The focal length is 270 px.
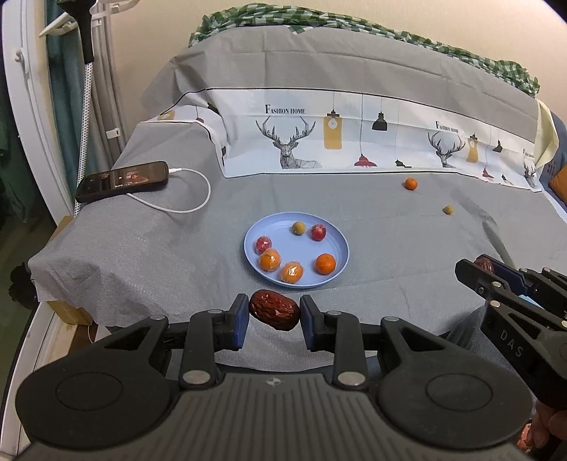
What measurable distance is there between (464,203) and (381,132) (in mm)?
369

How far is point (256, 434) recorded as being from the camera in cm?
4.2

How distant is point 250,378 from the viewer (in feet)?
0.199

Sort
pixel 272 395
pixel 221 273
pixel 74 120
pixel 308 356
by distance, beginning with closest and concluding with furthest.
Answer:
pixel 272 395 < pixel 308 356 < pixel 221 273 < pixel 74 120

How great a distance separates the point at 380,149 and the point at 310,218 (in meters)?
0.475

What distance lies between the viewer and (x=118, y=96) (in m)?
0.858

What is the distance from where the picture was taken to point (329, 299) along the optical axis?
0.441m

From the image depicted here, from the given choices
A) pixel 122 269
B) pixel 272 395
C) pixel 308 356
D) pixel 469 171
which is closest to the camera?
pixel 272 395

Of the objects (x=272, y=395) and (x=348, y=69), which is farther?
(x=348, y=69)

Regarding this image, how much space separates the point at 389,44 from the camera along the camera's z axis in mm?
666

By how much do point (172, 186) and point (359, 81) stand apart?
689 mm

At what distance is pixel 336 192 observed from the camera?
2.277 feet

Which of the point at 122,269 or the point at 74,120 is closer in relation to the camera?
the point at 122,269

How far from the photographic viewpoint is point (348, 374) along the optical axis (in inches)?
2.43

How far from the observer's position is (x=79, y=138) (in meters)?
0.672

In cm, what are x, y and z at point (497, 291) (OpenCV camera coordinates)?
(14.3, 3.5, 12.3)

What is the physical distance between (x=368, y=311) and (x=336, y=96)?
669mm

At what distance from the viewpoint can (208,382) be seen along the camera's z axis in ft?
0.192

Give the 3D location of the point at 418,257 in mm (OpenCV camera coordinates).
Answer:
(313, 46, 519)

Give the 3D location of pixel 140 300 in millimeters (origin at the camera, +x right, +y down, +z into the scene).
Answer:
(-169, 78, 290)

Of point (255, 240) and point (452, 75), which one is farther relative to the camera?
point (452, 75)

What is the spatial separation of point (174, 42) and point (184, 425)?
112.4cm

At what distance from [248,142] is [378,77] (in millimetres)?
492
